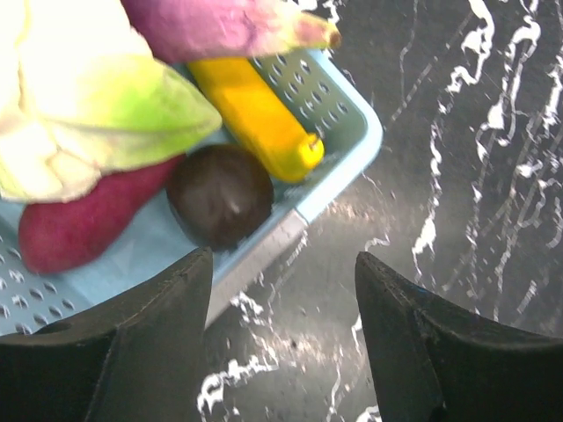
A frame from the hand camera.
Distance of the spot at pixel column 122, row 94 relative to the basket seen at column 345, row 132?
The distance is about 11.8 centimeters.
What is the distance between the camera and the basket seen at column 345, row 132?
It's about 21.6 centimeters away.
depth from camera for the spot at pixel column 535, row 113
It's 29.8 centimeters away.
